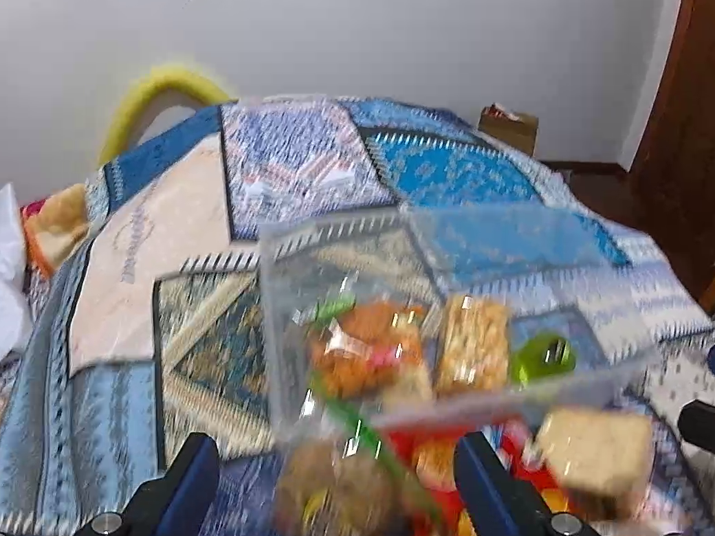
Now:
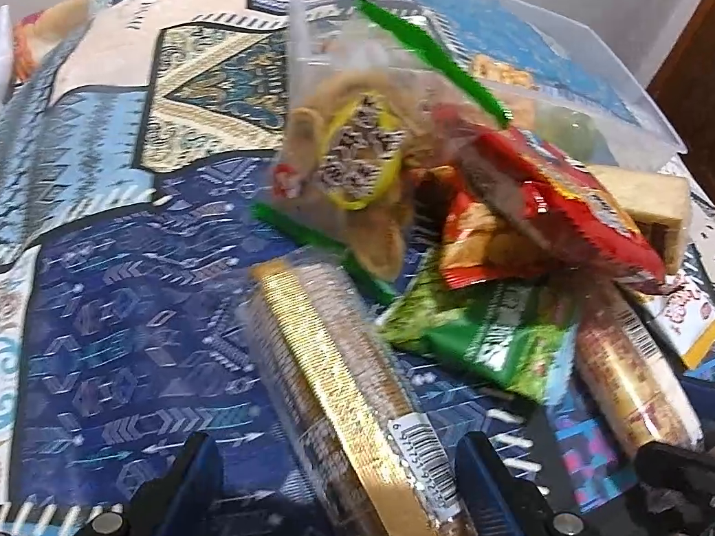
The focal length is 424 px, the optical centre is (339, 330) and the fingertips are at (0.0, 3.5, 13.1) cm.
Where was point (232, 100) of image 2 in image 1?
[231, 380]
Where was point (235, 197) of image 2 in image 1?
[248, 508]
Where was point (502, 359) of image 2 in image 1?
out of view
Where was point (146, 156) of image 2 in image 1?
[168, 453]
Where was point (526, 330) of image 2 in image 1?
out of view
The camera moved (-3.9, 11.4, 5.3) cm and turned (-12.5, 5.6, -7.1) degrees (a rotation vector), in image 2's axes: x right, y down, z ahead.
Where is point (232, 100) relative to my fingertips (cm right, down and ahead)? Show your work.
In image 1: (231, 380)
Lens distortion: too large to triangulate
Depth by eye ≈ 24.6 cm
Right of the camera ≈ -7.1 cm
Down from the camera ≈ -15.3 cm
Offset = (right, down, depth) − fingertips = (-7.1, -15.3, 24.6) − (0.0, 3.5, 13.1) = (-7.1, -18.8, 11.5) cm
Would closing now pinch that exact spot? no
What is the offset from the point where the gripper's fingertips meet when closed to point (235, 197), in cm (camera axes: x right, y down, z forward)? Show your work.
In image 1: (248, 508)
Lens distortion: too large to triangulate
Depth by eye ≈ 20.3 cm
Right of the camera ≈ -5.3 cm
Down from the camera ≈ -6.8 cm
Offset = (right, down, depth) − fingertips = (-5.3, -6.8, 20.3) − (0.0, 3.5, 13.1) = (-5.3, -10.3, 7.2) cm
Would closing now pinch that exact spot? no
